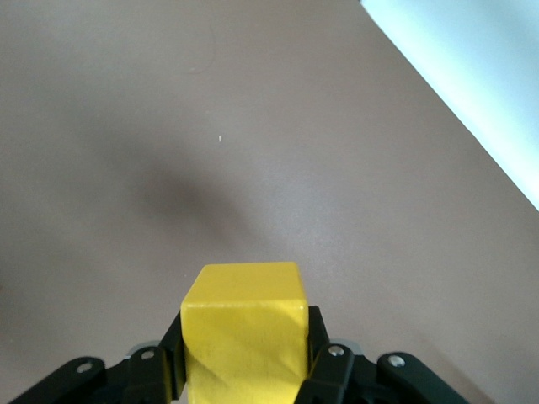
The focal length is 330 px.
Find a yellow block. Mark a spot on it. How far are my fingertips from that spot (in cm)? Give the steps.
Where the fingertips would meet: pixel (250, 321), depth ≈ 16.4 cm
Yellow block: pixel (244, 310), depth ≈ 12.7 cm
Ahead = object depth − fingertip depth = 12.7 − 16.4 = -3.7 cm
Right of the fingertips ≈ 0.0 cm
Down from the fingertips ≈ -1.8 cm
Straight-line distance = √(ahead² + right² + down²) = √((-3.7)² + 0.0² + (-1.8)²) = 4.1 cm
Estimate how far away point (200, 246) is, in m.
0.345
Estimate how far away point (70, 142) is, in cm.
32.7
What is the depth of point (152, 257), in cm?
34.0
